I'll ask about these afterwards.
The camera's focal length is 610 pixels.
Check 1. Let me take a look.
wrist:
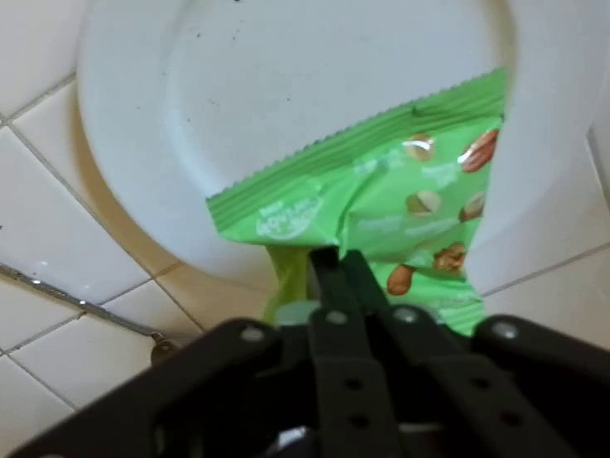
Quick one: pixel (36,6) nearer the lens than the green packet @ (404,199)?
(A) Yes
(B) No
(B) No
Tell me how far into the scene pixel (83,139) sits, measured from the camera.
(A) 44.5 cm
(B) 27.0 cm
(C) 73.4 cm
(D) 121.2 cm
(B) 27.0 cm
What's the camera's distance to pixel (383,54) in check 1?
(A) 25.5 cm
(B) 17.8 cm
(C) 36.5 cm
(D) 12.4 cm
(A) 25.5 cm
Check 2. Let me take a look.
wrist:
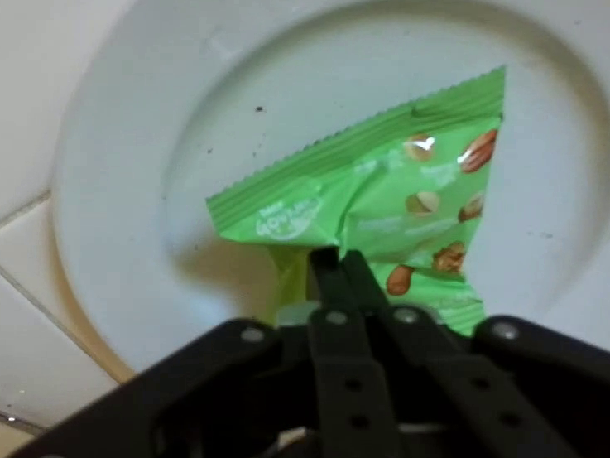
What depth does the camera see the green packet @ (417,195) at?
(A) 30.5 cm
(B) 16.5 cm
(B) 16.5 cm
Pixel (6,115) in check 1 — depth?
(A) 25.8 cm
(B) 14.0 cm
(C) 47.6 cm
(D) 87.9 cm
(A) 25.8 cm
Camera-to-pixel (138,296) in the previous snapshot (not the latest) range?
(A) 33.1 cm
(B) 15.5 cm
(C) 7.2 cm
(A) 33.1 cm
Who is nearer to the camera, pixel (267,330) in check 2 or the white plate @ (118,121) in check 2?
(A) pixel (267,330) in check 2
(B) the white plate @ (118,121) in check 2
(A) pixel (267,330) in check 2
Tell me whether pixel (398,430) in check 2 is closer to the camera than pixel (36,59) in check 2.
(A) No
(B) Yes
(B) Yes
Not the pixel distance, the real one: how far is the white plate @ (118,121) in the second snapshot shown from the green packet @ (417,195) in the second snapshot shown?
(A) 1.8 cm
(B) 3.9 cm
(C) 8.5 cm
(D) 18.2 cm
(C) 8.5 cm
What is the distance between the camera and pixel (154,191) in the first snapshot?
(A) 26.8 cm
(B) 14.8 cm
(A) 26.8 cm
